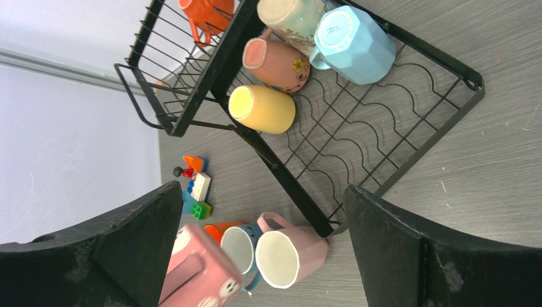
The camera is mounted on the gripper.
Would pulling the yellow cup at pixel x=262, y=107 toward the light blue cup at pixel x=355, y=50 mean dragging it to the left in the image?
no
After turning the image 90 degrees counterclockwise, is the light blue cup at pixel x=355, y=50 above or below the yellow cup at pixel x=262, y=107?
above
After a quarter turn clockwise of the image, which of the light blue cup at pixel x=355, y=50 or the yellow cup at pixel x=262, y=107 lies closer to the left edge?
the yellow cup
